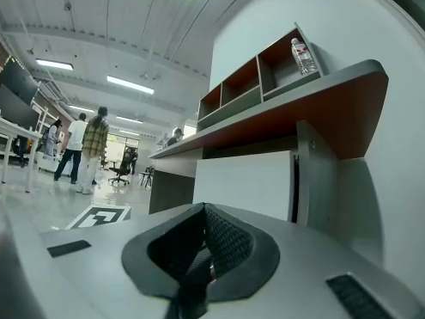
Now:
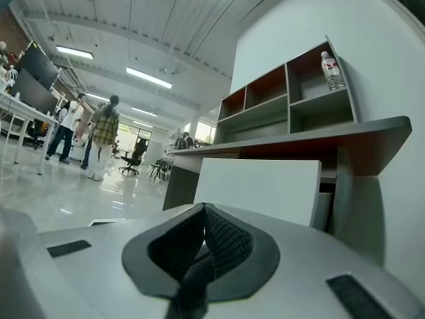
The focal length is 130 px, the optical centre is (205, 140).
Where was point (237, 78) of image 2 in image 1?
[214, 77]
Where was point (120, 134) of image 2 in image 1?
[108, 145]
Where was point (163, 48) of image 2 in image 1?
[142, 54]
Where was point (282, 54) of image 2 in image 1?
[254, 48]
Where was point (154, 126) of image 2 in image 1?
[141, 134]
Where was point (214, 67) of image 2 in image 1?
[194, 69]
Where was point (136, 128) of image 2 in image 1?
[123, 137]
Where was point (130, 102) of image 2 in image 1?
[114, 111]
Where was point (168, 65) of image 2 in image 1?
[149, 71]
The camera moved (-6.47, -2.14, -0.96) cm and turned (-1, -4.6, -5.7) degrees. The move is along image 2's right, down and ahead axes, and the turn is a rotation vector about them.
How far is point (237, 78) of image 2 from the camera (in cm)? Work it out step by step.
In image 1: (214, 77)
Lens distortion: too large to triangulate
Depth ≈ 124.7 cm
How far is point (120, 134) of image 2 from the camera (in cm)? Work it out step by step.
In image 1: (108, 145)
Lens distortion: too large to triangulate
Depth ≈ 435.8 cm
